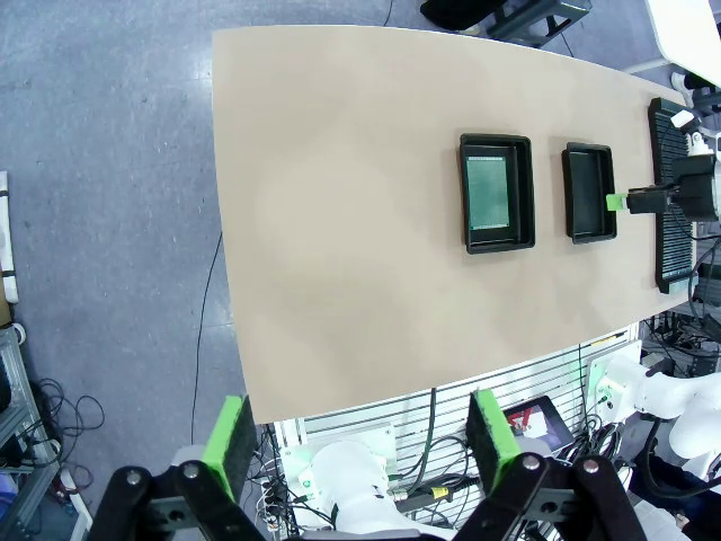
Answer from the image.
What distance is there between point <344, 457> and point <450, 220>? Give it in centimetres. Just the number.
48.5
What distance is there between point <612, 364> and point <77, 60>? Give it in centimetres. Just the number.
204.9
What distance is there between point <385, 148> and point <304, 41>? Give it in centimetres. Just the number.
20.4
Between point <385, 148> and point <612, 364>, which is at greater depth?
point <612, 364>
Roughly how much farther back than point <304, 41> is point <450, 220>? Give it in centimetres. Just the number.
10.7
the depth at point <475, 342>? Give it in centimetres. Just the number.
68.0
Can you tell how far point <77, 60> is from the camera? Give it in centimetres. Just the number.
109.0
